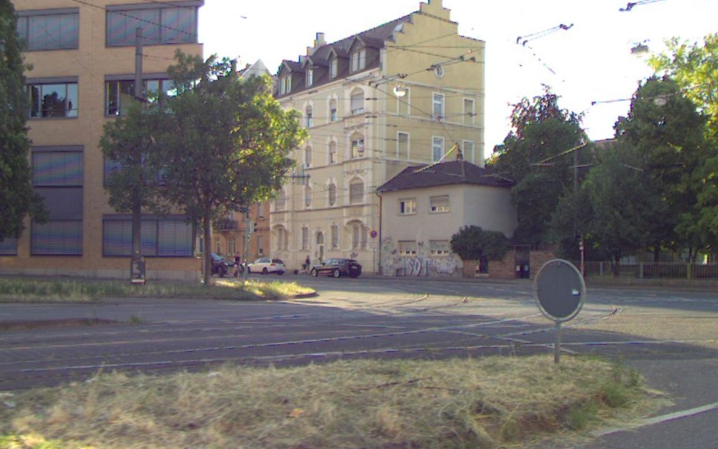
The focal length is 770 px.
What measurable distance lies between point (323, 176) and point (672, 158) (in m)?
29.9

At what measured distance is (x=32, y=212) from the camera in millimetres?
34244

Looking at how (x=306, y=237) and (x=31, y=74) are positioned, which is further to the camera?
(x=306, y=237)

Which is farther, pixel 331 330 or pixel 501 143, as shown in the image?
pixel 501 143

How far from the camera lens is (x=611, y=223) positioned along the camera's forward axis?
4390 centimetres

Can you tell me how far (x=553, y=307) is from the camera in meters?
9.16

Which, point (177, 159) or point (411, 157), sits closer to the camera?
point (177, 159)

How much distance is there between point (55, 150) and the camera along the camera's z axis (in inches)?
1552

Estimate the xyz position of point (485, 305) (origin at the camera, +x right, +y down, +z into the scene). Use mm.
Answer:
(3126, 1976, 19726)

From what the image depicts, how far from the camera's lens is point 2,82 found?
3159 cm

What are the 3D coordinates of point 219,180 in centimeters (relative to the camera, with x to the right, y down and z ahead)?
(-515, -154, 2798)

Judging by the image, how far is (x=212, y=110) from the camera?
2838 cm

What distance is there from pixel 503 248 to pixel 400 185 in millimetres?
10946

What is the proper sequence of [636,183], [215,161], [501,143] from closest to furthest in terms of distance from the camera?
[215,161], [636,183], [501,143]

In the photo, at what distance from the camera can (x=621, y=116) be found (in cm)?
4742

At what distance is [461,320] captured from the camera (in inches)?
610

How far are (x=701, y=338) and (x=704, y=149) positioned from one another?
125ft

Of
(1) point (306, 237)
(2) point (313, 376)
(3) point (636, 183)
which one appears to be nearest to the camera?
(2) point (313, 376)

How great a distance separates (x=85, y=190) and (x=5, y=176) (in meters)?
7.64

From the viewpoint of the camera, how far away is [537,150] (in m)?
54.8

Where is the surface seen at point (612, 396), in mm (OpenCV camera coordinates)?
(2485, 1641, 7908)

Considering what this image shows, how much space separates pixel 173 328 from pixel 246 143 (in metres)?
17.9

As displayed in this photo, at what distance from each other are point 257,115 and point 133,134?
17.7 ft
